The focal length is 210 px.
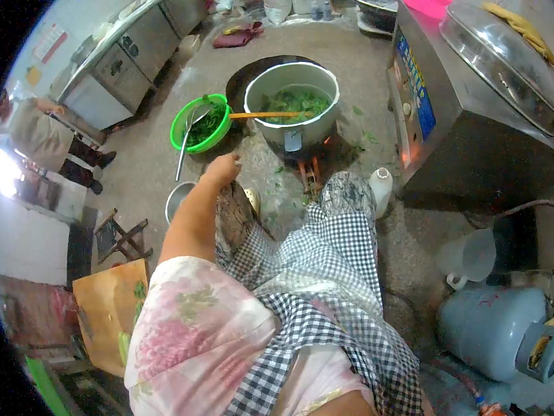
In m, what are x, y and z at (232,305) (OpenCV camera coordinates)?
(-0.048, 0.099, 0.201)

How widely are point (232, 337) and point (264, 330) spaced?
3.7 centimetres

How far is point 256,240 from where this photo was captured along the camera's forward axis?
52.4cm

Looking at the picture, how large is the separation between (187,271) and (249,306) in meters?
0.080

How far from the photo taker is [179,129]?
1036 millimetres

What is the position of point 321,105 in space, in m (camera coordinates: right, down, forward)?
(0.177, -0.438, 0.817)

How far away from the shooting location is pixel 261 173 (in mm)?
1104

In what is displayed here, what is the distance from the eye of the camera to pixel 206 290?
20.6 centimetres

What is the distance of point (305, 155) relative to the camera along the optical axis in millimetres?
902

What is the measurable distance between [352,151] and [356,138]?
10.4 centimetres

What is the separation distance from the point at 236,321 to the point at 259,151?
40.14 inches

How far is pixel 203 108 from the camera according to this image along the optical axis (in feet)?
3.377

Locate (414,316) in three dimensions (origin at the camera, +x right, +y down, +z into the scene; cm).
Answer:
(57.5, 47.3, 68.5)

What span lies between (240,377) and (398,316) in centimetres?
89.1

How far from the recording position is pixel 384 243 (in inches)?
33.90

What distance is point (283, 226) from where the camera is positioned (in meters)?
0.962

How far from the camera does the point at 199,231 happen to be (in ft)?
1.061
